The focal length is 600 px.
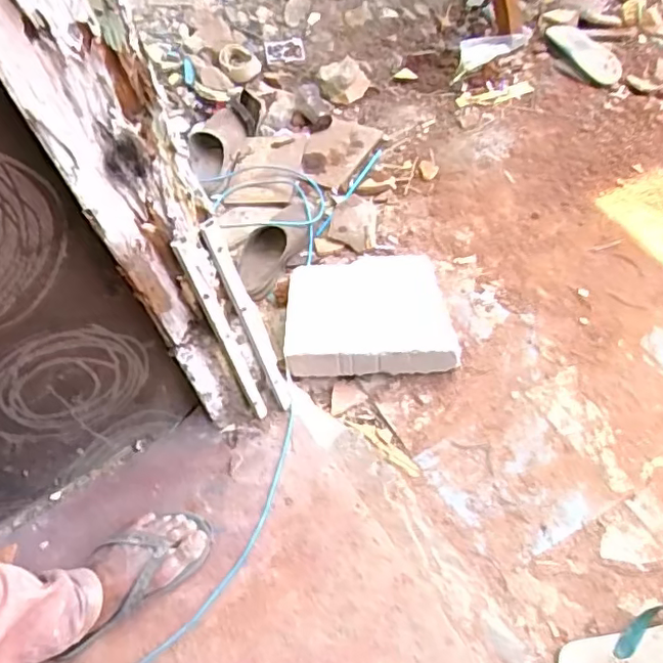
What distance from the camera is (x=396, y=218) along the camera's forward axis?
4.132ft

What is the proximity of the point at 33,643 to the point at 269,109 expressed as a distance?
1.215 meters

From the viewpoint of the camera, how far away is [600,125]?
1.407 m

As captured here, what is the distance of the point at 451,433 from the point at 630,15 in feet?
4.774

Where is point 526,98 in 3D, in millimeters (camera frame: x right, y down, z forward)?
(476, -568, 1473)

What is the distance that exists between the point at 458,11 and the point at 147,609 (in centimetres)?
174.2

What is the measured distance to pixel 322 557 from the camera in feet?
2.720

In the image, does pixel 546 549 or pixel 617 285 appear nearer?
pixel 546 549

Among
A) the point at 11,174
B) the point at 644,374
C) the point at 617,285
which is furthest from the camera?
the point at 617,285

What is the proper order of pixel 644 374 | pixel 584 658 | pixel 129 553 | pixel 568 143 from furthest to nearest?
1. pixel 568 143
2. pixel 644 374
3. pixel 129 553
4. pixel 584 658

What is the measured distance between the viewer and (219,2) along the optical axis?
1911 millimetres

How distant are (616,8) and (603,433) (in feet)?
4.697

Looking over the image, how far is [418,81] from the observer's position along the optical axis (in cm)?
159.9

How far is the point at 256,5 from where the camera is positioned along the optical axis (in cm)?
187.4

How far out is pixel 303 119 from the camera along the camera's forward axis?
4.845ft

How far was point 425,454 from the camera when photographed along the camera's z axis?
0.929 m

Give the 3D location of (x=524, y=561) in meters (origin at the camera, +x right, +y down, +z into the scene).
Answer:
(0.258, 0.307, 0.807)

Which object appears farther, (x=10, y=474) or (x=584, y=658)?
(x=10, y=474)

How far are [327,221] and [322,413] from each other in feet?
1.467

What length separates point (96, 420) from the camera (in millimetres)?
878

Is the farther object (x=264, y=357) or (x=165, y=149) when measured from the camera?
(x=264, y=357)

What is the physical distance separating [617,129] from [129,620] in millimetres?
1381

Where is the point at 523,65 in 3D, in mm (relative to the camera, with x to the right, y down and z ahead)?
(502, -694, 1579)
